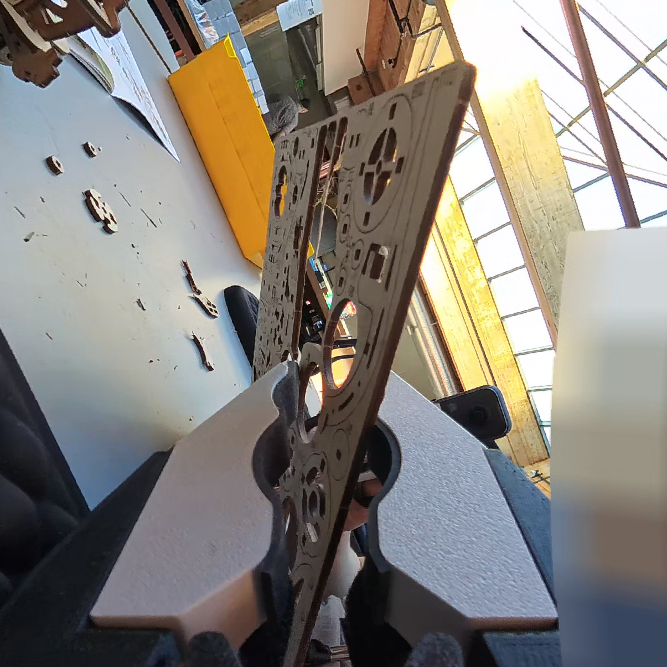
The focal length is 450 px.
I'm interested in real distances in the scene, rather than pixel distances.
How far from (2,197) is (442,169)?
0.514 feet

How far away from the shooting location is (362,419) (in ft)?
0.338

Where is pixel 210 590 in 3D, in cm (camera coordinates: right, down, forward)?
(-1.9, 3.9, 6.1)

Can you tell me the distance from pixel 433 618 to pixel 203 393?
230 millimetres

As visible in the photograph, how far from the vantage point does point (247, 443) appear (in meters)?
0.094

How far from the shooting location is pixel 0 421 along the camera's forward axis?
90mm

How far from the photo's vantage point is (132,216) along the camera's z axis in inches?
11.36

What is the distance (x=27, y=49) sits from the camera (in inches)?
7.16

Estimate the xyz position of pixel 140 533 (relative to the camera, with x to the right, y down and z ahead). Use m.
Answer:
(-0.033, 0.035, 0.072)

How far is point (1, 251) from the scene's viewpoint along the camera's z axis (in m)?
0.150

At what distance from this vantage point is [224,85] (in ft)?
2.242

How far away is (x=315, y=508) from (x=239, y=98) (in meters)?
0.681

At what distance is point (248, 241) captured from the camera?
0.693m

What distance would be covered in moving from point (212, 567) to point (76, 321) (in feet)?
0.456

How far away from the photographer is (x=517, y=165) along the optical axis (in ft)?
15.313

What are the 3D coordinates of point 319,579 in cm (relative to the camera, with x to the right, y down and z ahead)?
(-0.4, 6.7, 10.9)
